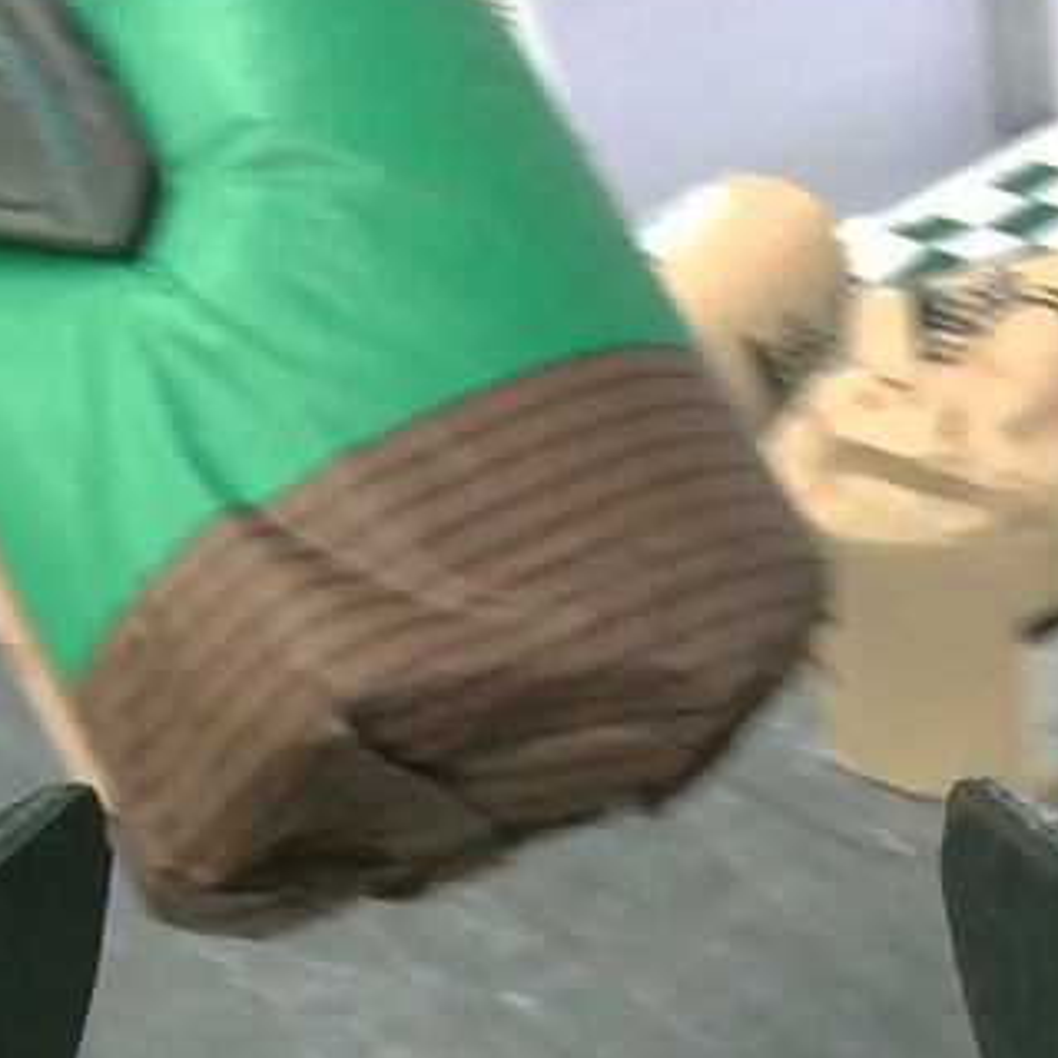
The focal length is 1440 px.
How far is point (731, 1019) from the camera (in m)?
0.428
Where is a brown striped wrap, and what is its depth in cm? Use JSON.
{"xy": [442, 661], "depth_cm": 16.6}
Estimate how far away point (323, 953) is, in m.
0.499
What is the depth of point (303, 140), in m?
0.188
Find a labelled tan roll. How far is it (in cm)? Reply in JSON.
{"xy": [744, 247], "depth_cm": 62.0}
